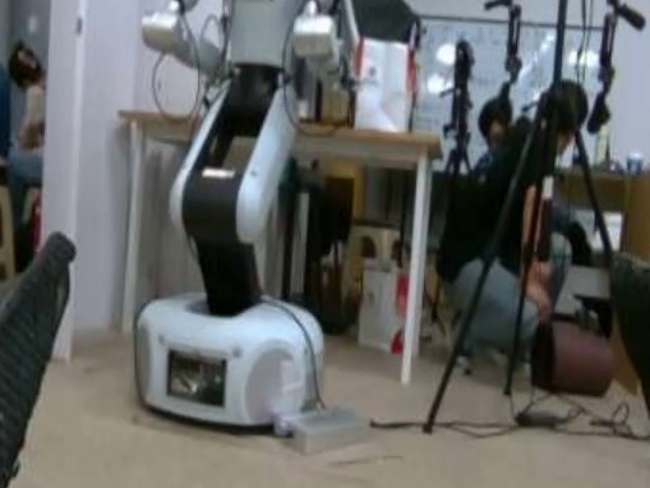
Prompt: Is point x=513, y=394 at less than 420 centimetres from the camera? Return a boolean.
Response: True

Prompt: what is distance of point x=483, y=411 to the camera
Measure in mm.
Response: About 2334 millimetres.

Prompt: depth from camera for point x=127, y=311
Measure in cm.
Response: About 293.9 centimetres.

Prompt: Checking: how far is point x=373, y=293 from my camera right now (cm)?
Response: About 311.1 centimetres.

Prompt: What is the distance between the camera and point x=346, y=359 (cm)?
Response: About 293.9 centimetres.

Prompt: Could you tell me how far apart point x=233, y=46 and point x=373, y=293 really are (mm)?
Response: About 1294 millimetres.

